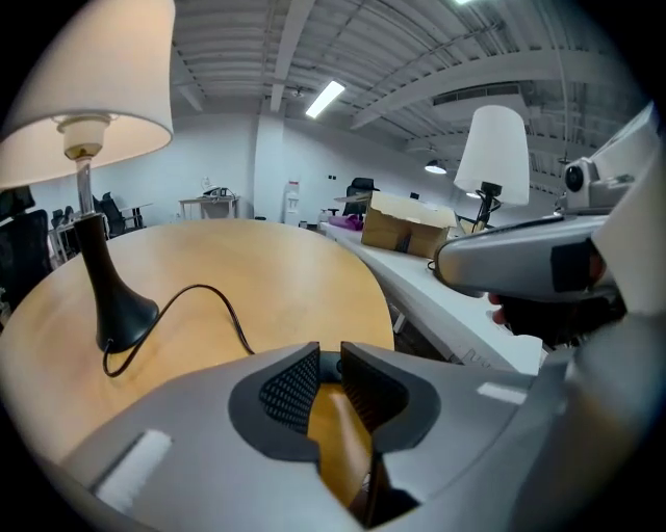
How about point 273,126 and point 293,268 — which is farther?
point 273,126

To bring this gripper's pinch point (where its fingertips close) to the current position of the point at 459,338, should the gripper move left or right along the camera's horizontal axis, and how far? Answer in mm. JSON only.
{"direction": "right", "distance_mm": 176}

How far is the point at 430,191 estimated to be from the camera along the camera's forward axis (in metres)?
4.716

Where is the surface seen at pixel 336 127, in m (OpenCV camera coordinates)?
(0.123, -3.392, 3.125)

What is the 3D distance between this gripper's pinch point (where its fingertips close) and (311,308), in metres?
0.105

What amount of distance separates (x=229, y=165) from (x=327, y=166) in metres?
2.284

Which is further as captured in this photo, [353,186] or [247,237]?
[353,186]

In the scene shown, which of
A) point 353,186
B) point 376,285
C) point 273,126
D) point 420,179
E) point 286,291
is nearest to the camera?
point 286,291

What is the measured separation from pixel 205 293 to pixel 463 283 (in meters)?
0.443

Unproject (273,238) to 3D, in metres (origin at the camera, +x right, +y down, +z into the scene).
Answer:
(-0.187, -0.084, 0.480)

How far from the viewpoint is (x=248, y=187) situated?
3.116 m

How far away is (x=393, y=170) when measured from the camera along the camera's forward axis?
13.332 ft

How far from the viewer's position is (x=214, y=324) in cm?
15.1

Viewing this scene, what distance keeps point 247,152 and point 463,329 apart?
163.89 inches

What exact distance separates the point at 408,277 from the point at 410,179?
17.719 ft

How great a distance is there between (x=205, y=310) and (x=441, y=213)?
548mm

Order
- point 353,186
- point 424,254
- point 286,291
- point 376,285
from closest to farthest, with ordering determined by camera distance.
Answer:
1. point 286,291
2. point 376,285
3. point 424,254
4. point 353,186

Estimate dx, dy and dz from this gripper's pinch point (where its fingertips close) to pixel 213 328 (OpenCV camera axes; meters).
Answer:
(-0.141, 0.019, 0.035)

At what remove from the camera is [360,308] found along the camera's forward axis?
222 millimetres

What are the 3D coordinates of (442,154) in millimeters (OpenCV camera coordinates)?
(3411, -3403, 3618)

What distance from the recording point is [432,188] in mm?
4691

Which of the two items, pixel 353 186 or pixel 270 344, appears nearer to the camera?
pixel 270 344

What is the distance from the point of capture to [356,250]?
18.07 inches

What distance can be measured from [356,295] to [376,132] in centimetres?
498.3

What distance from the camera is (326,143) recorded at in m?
3.264

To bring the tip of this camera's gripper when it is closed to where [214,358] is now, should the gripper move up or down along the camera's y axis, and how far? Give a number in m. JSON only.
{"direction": "down", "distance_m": 0.036}

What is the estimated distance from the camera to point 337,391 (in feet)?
0.383
